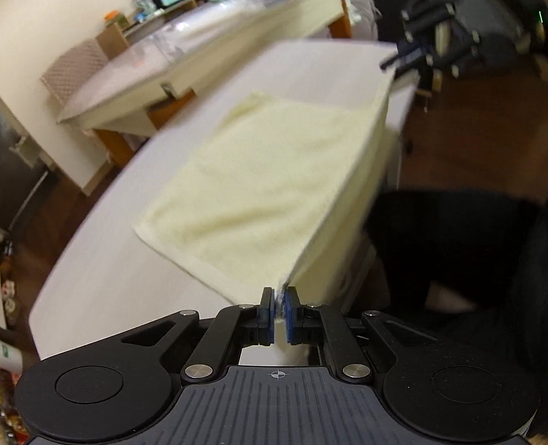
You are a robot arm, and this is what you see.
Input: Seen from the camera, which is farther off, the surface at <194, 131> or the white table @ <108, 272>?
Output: the surface at <194, 131>
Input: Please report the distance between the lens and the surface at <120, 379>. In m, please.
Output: 0.049 meters
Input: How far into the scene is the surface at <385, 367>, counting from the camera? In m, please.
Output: 0.065 meters
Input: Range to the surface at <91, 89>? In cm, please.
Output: 57.7 centimeters
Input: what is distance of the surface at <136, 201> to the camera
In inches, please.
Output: 13.7 inches
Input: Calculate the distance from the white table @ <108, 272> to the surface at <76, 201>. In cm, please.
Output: 193.2 centimeters
